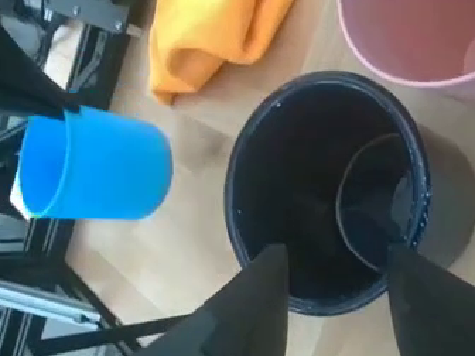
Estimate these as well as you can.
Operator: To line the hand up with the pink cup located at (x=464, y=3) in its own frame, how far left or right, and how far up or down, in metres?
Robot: 0.067 metres right; 0.062 metres up
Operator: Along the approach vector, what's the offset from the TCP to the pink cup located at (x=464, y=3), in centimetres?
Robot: 14.6 centimetres
